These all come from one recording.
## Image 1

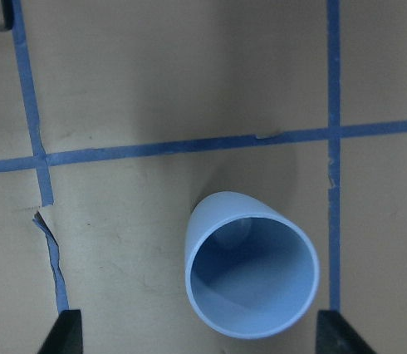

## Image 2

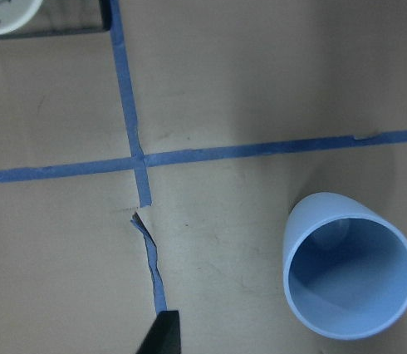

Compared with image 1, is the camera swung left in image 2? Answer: yes
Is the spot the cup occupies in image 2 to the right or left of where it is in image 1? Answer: right
